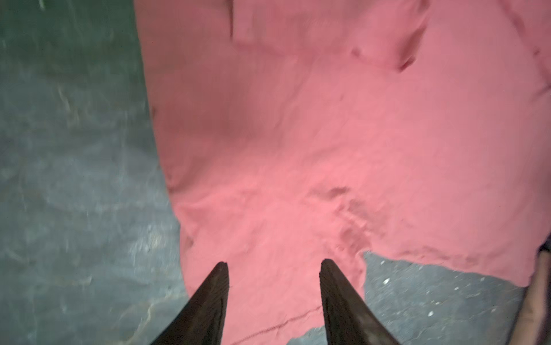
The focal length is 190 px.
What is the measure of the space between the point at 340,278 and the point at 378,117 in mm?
174

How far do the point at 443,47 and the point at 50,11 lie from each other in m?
0.346

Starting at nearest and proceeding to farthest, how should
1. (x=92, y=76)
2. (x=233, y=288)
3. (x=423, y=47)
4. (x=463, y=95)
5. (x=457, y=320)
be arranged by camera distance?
(x=92, y=76)
(x=233, y=288)
(x=423, y=47)
(x=463, y=95)
(x=457, y=320)

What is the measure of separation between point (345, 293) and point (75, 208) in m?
0.187

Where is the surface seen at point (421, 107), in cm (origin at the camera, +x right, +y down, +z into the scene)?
(16.4, -6.1, 21.7)

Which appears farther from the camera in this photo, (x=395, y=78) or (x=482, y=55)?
(x=482, y=55)

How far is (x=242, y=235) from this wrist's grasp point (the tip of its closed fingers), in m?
0.091

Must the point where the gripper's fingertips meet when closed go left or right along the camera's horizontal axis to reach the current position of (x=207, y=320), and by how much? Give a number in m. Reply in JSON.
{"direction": "left", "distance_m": 0.023}

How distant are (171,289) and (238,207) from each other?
8.8 centimetres

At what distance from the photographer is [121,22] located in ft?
0.441

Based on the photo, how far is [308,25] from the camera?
6.66 inches

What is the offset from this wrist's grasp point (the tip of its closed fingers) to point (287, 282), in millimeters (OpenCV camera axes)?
(13, 62, 105)

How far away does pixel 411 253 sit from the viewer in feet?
0.805

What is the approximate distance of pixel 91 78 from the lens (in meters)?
0.134

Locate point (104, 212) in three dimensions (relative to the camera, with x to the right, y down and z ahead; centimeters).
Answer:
(-13.0, 3.3, 14.7)

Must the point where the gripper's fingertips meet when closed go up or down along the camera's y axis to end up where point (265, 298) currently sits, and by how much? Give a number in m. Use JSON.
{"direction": "down", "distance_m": 0.074}

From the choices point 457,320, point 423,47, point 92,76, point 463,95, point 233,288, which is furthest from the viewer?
point 457,320

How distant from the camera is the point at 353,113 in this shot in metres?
0.193

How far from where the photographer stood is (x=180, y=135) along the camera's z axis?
154mm

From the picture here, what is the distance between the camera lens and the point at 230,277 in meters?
0.182

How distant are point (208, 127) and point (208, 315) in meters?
0.124

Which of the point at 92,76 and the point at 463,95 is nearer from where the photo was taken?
the point at 92,76

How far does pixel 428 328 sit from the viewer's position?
27.9 centimetres

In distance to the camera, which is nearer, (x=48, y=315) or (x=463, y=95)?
(x=48, y=315)

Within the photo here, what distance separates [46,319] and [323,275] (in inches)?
8.34

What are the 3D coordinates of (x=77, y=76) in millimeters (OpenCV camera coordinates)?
(-136, -57, 132)

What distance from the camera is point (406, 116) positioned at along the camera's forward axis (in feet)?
0.697
